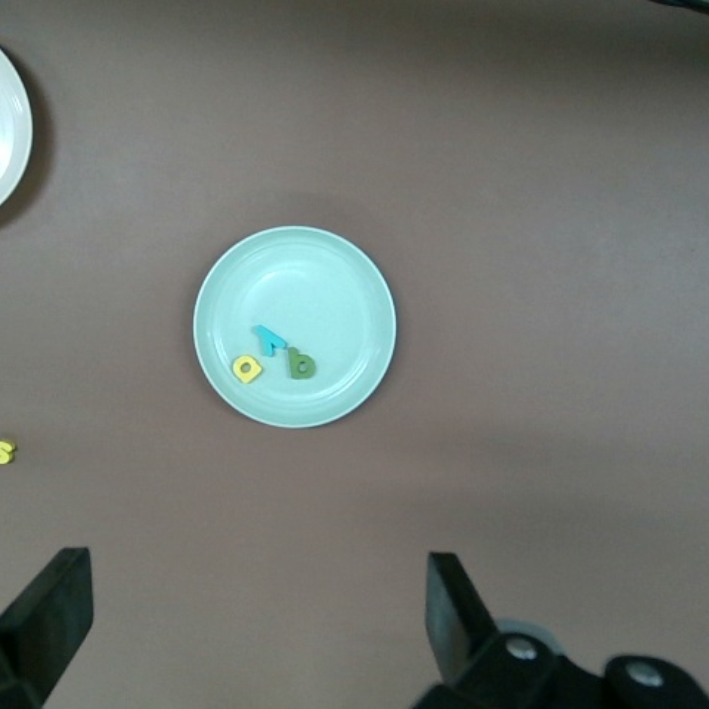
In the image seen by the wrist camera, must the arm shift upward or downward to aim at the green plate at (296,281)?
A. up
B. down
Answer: A. up
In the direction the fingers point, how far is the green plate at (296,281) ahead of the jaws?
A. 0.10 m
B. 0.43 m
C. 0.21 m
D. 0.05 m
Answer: B. 0.43 m
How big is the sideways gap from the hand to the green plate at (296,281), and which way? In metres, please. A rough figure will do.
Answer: Right by 0.01 m.
